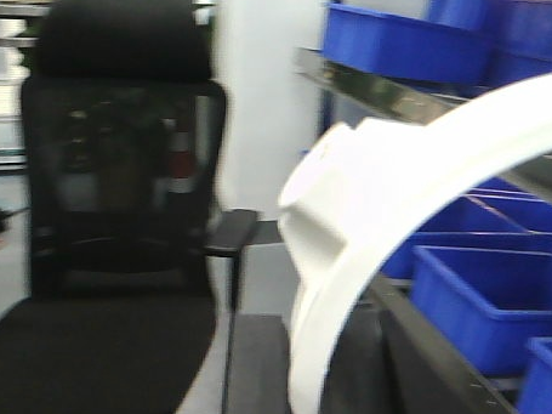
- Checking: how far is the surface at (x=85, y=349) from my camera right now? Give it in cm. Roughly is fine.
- Roughly 131 centimeters.
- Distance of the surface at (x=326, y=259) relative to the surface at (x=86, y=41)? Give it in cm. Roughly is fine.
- Roughly 147 centimeters.
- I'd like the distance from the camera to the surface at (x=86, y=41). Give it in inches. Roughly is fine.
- Roughly 56 inches.
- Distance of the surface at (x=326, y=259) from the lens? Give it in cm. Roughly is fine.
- Roughly 10 centimeters.
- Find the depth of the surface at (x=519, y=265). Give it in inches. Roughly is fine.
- Roughly 51 inches.
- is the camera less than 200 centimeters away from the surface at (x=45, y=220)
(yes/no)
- Yes.
